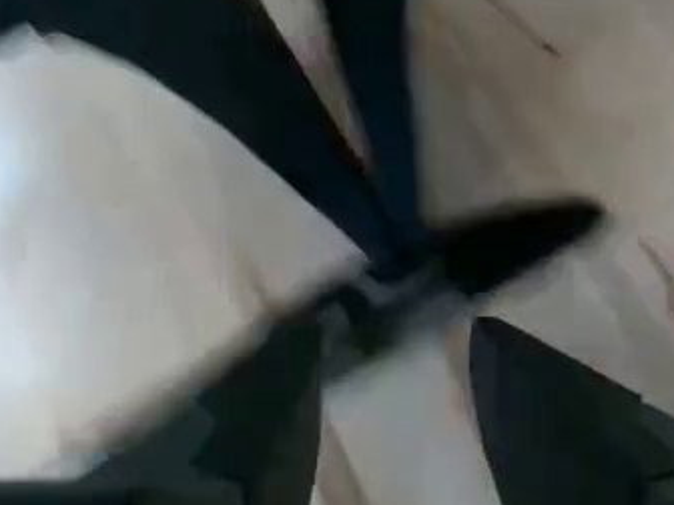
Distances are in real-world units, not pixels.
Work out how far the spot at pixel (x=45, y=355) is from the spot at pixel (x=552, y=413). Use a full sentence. Measured point to point, the spot at pixel (x=45, y=355) and the spot at pixel (x=552, y=413) are 15.1 cm apart.
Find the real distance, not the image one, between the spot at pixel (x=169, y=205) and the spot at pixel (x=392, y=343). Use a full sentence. Measured point to point, the spot at pixel (x=169, y=205) and the spot at pixel (x=392, y=343) are 7.4 cm apart.
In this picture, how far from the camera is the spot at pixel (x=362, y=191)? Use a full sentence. The picture puts the spot at pixel (x=362, y=191) at a depth of 11.6 cm.
